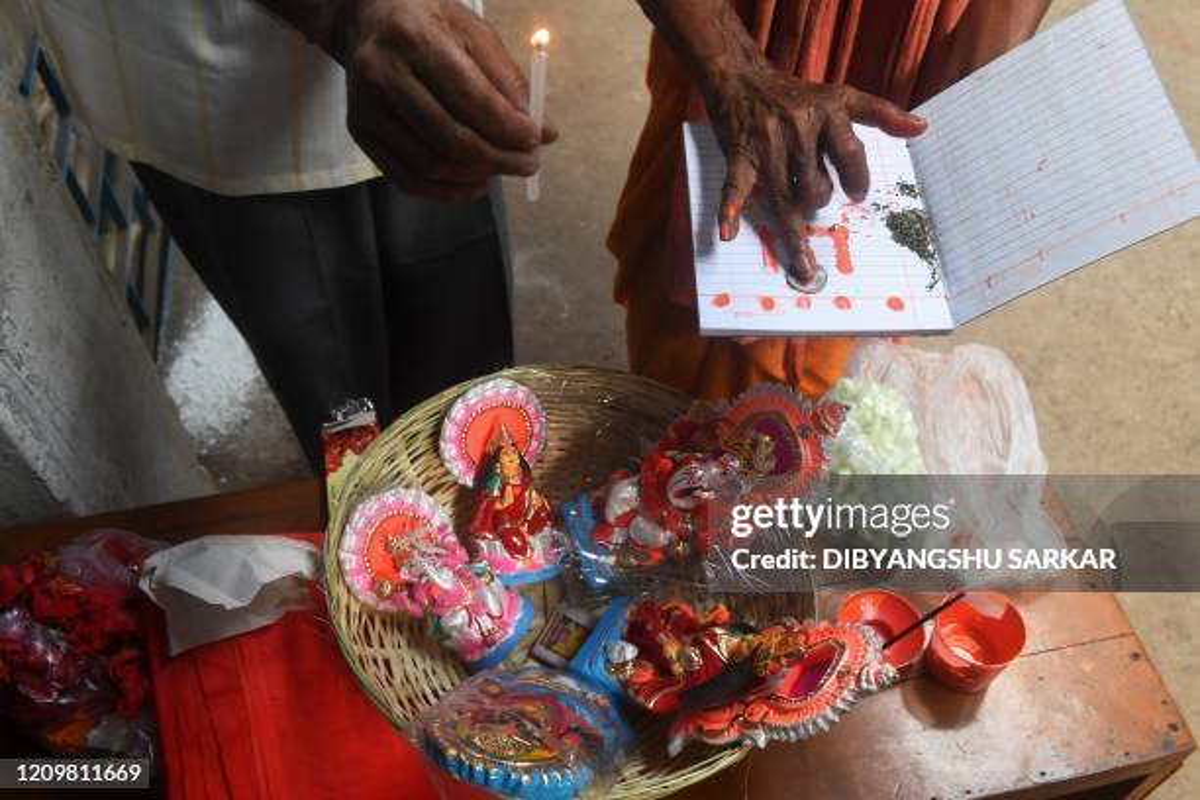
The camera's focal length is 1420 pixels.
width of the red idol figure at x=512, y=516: 56 millimetres
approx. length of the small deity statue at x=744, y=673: 171 millimetres
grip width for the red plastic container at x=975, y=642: 57 millimetres
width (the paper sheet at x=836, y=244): 163 millimetres
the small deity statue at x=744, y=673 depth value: 851 millimetres
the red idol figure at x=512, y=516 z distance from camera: 999 millimetres
